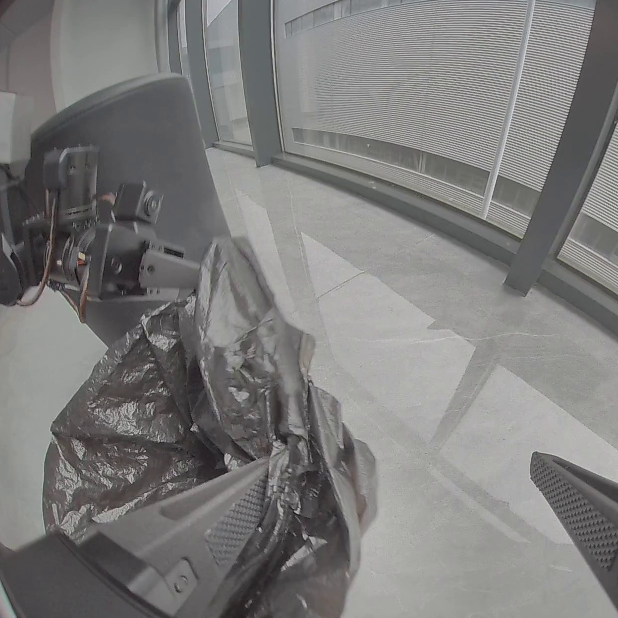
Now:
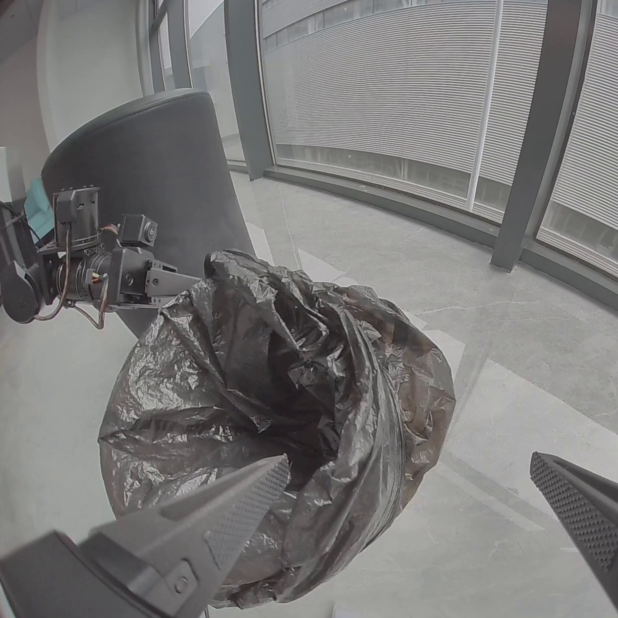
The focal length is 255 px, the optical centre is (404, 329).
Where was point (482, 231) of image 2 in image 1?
[497, 244]
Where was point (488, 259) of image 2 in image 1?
[502, 279]
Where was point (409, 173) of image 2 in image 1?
[426, 167]
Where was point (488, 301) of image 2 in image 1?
[498, 330]
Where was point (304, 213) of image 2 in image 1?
[306, 208]
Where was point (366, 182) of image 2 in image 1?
[376, 178]
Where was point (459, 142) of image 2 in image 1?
[480, 139]
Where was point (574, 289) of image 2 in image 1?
[594, 321]
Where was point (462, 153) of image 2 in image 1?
[482, 150]
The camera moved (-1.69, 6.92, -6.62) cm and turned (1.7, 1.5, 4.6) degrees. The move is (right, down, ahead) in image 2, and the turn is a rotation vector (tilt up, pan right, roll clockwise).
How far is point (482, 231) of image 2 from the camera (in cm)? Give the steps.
Match in image 1: (497, 244)
Lens distortion: too large to triangulate
Estimated depth ≈ 73.2 cm
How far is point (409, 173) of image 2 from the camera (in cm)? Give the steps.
Match in image 1: (426, 167)
Lens distortion: too large to triangulate
Estimated depth ≈ 83.8 cm
